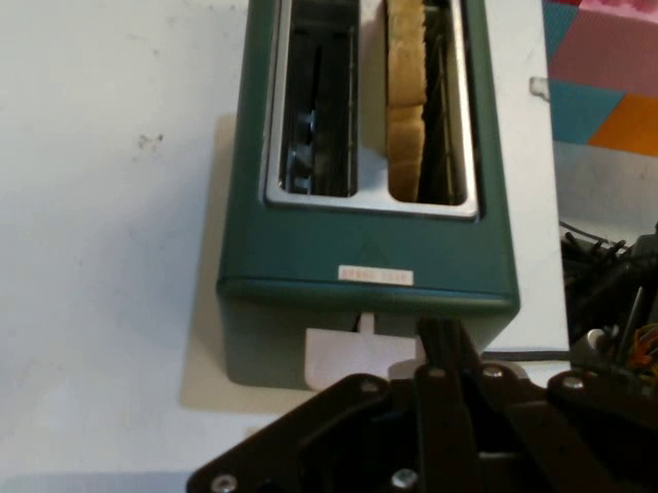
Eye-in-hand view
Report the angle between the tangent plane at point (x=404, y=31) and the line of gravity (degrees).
76°
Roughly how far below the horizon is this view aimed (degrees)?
62°
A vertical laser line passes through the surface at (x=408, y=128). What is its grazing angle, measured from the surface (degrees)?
17°
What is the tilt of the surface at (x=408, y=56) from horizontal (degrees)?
32°
